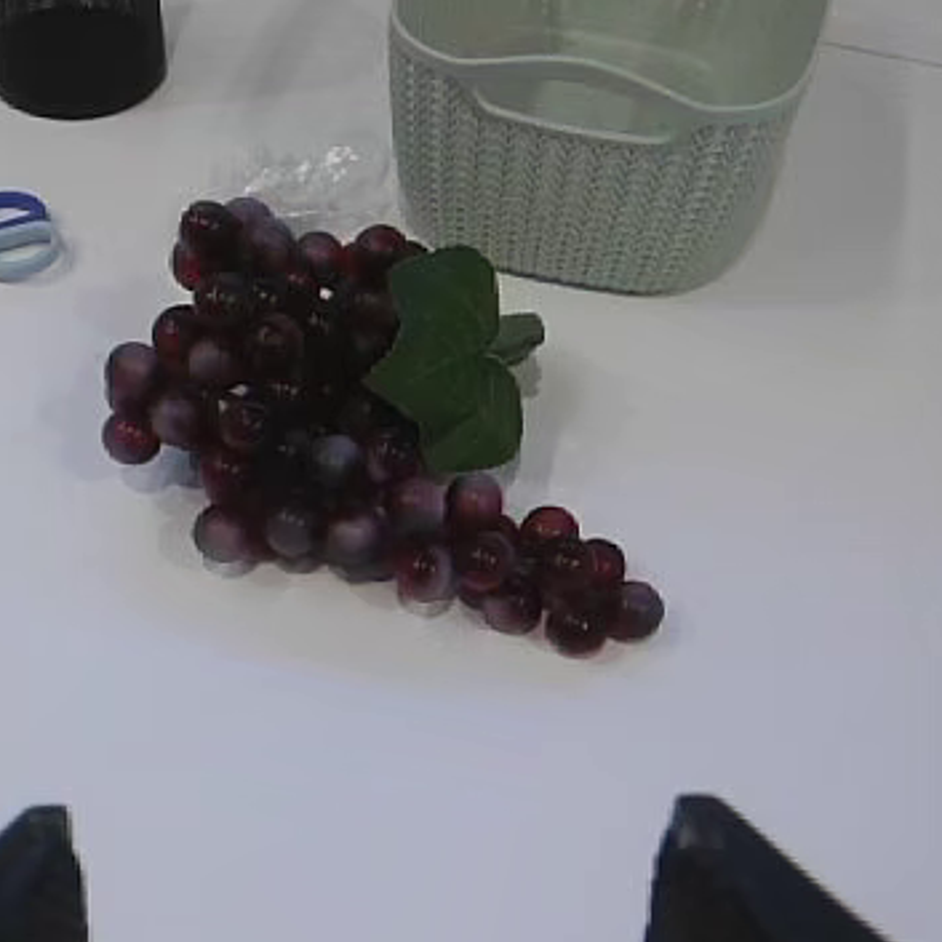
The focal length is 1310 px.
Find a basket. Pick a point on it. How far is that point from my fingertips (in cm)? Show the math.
Where the fingertips would meet: pixel (363, 837), depth ≈ 12.1 cm
Basket: pixel (593, 121), depth ≈ 45.6 cm
Ahead = object depth − fingertip depth = 45.6 − 12.1 = 33.5 cm
Right of the fingertips ≈ 7.7 cm
Down from the fingertips ≈ -17.9 cm
Total distance = √(ahead² + right² + down²) = √(33.5² + 7.7² + (-17.9)²) = 38.8 cm
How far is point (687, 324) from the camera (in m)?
0.502
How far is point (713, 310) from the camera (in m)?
0.507
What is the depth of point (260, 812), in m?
0.367
